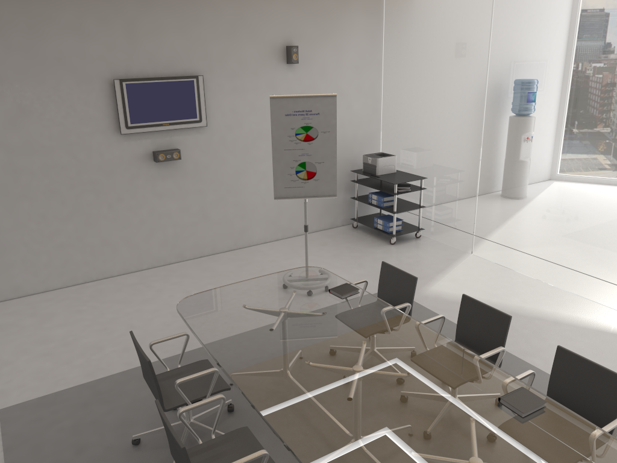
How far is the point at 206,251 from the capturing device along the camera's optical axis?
6911mm

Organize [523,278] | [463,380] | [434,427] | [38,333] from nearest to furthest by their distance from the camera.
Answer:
[434,427] → [463,380] → [38,333] → [523,278]

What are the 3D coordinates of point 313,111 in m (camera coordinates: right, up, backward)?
(0.05, 1.20, -5.32)

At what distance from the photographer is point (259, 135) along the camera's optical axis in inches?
270

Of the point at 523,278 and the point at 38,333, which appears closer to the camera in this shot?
the point at 38,333

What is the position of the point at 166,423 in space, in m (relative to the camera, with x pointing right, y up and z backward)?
(-0.69, -0.94, -2.61)

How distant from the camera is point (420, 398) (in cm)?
288

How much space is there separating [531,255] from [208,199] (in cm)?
389

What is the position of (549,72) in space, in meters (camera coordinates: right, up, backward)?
(2.45, 1.61, -5.43)

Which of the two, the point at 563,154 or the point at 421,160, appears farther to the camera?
the point at 421,160

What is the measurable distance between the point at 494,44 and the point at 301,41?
2363 mm

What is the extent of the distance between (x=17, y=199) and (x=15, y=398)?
2.31 meters

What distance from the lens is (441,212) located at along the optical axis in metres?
7.13

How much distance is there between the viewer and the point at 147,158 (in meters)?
6.19

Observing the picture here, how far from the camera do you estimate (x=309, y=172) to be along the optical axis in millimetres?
5514

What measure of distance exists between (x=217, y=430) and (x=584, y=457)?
2.21m

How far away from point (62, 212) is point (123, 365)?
7.16 feet

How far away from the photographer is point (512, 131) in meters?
5.94

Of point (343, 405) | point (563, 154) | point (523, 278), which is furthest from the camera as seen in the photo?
point (523, 278)

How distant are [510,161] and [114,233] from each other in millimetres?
4617

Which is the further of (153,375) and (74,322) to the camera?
(74,322)

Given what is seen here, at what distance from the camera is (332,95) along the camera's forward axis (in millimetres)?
5276

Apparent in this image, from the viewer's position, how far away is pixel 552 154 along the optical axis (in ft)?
18.3
